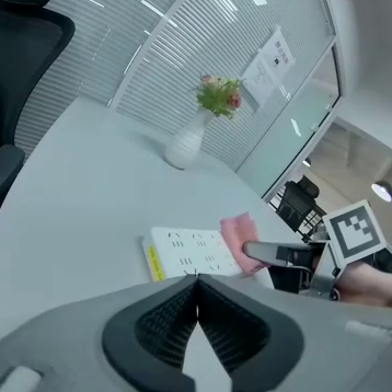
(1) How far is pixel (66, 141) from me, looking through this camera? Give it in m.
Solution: 0.277 m
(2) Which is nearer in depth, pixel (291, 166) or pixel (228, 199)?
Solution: pixel (228, 199)
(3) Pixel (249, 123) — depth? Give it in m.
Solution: 1.153 m
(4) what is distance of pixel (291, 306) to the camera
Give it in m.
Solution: 0.062 m
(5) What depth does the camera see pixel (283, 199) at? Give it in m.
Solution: 1.962 m
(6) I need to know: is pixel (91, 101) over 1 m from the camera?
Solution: no
